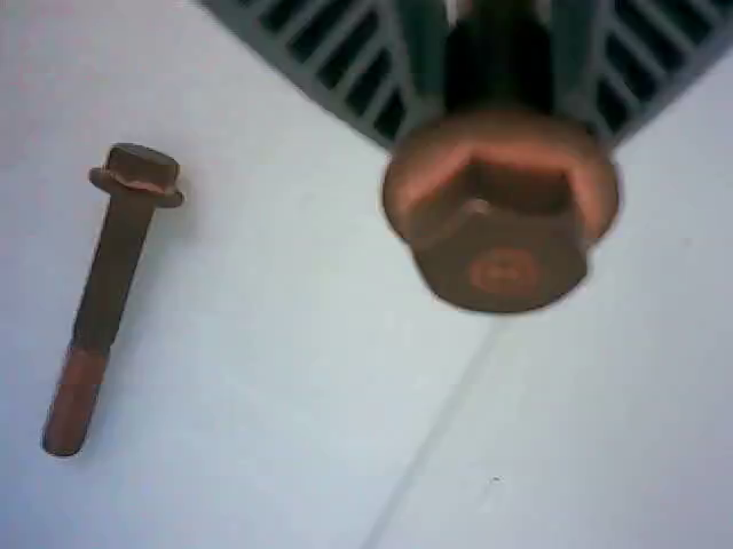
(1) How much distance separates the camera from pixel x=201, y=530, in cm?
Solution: 23.9
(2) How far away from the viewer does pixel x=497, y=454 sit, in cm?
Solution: 23.9
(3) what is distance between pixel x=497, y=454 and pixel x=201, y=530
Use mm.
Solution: 141
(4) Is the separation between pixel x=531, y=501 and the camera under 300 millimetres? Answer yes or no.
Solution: yes
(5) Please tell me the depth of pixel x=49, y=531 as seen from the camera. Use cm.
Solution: 24.3
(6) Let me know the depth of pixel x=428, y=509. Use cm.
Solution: 23.6
